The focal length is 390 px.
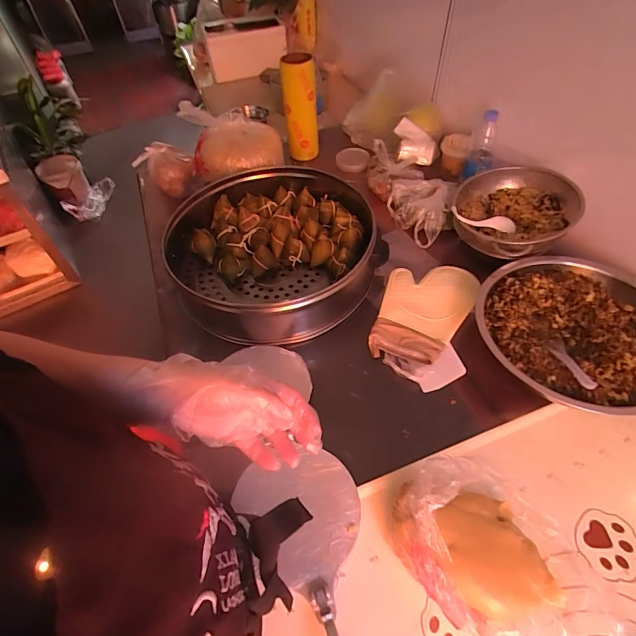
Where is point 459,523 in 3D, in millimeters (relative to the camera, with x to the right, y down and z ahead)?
(186, 271, 514)

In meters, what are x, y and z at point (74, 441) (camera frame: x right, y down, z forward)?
(-0.139, 0.070, 0.223)

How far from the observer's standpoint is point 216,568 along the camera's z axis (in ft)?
0.985

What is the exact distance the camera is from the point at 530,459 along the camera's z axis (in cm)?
62.2

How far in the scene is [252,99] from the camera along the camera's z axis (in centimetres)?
156.2

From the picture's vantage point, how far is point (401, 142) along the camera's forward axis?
1.089 meters

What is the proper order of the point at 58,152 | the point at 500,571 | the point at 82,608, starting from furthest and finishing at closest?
the point at 58,152 > the point at 500,571 > the point at 82,608

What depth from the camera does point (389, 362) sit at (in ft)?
2.432

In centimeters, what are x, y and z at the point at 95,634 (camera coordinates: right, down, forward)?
(-10.1, 14.4, 17.7)

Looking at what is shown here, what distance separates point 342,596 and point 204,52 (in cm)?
198.0

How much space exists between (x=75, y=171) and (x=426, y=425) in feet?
8.267

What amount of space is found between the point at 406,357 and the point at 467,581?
0.358m

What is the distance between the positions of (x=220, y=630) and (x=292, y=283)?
0.681 m

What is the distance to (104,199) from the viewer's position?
231.5 cm

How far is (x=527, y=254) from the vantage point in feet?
2.618

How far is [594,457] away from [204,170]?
104.1cm

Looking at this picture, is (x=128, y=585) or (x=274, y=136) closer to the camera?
(x=128, y=585)

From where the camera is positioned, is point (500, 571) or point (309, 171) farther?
point (309, 171)

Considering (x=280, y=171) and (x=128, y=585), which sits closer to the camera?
(x=128, y=585)

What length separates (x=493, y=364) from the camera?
72.2 cm

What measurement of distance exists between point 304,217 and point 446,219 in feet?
1.139

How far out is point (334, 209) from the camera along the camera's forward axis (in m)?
0.950

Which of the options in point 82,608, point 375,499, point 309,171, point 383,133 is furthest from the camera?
point 383,133
